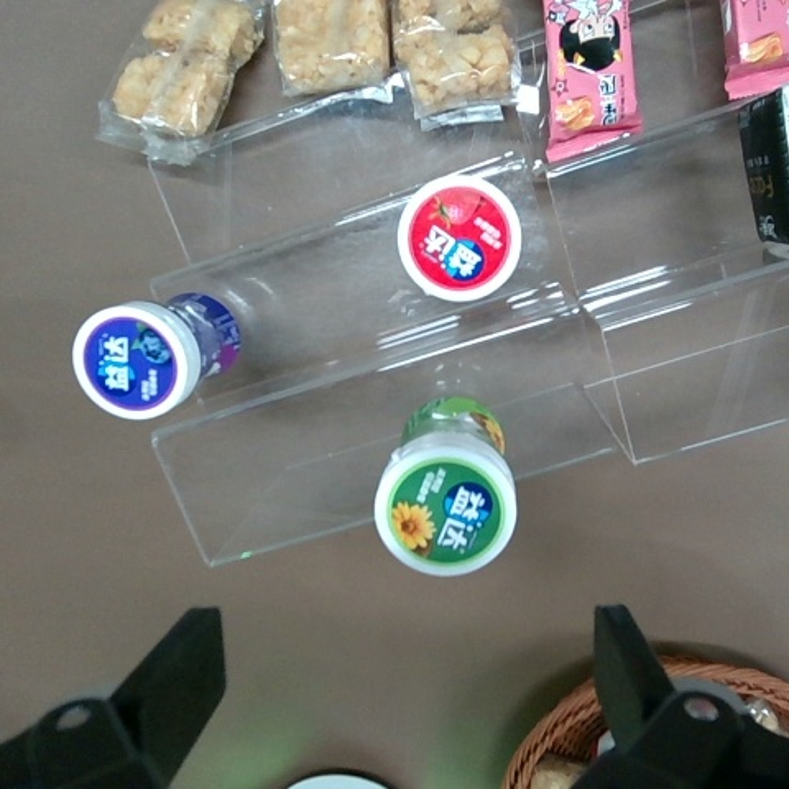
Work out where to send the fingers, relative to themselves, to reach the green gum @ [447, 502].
right by 1 centimetre; up by 0 centimetres; forward by 9 centimetres
